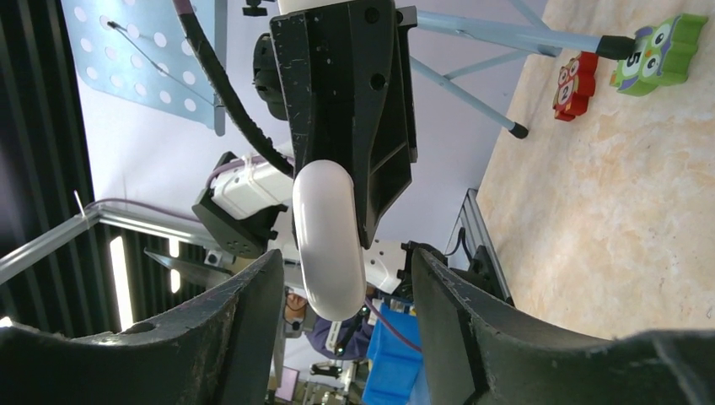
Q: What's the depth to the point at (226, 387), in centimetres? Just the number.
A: 8.1
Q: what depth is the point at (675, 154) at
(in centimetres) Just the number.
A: 26.9
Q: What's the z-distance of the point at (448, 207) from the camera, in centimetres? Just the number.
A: 84.9
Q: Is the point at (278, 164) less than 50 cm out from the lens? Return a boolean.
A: True
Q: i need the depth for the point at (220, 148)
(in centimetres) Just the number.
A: 85.4
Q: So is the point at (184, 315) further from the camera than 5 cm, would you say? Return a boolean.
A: True
